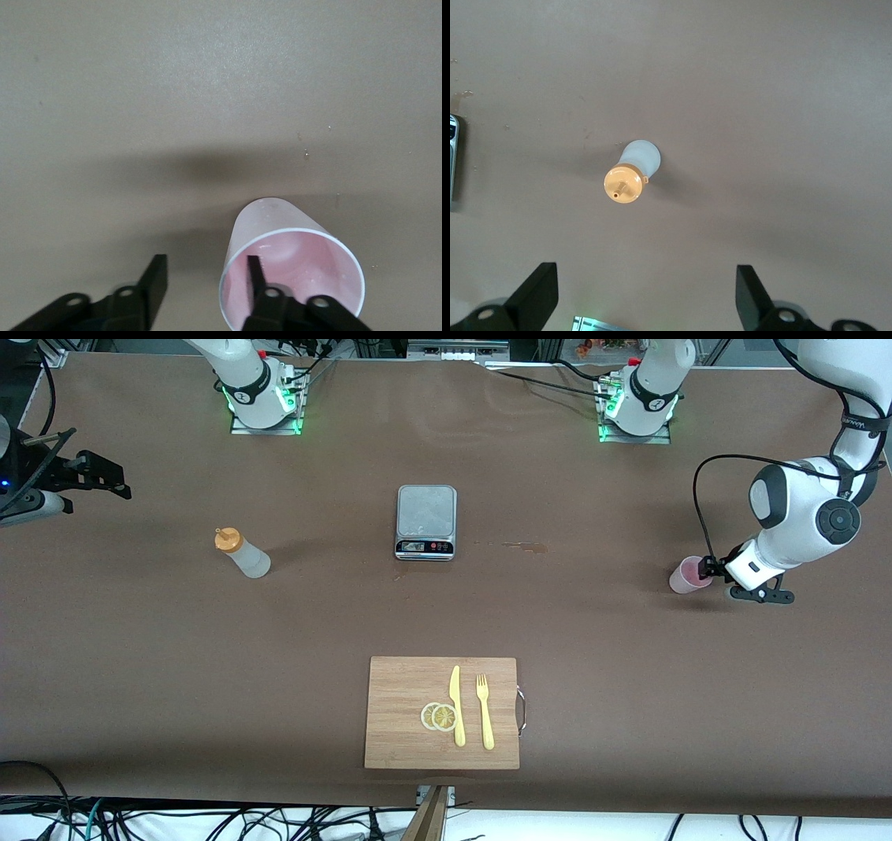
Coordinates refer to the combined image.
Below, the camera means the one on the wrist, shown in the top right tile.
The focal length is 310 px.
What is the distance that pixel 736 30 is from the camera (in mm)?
497

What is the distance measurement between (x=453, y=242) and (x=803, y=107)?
2.459 ft

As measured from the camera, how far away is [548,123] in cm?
56.2

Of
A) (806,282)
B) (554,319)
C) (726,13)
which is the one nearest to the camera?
(726,13)

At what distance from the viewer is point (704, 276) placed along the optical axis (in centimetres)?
62.0

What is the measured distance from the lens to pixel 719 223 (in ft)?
1.93

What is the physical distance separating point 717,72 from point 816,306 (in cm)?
50.4

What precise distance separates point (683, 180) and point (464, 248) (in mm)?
493

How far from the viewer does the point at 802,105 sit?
520 millimetres

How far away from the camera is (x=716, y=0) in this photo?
0.49 metres

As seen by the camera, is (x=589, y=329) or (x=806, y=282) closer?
(x=806, y=282)

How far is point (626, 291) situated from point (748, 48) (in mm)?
531

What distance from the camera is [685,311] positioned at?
2.120 ft

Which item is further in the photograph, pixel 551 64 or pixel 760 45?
pixel 551 64

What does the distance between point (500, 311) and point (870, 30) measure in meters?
0.60

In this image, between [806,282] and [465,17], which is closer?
[465,17]

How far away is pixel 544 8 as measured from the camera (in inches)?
20.11

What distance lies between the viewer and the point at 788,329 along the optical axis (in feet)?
0.32

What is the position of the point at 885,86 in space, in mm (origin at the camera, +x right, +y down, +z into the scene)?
(357, -131, 503)

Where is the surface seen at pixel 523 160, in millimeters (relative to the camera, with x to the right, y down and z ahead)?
(-286, -9, 585)

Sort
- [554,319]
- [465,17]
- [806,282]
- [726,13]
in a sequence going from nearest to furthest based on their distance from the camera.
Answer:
[726,13], [465,17], [806,282], [554,319]

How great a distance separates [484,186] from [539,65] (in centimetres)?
27.0

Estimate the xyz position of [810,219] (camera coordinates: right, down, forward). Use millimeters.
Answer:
(261, 102, 572)
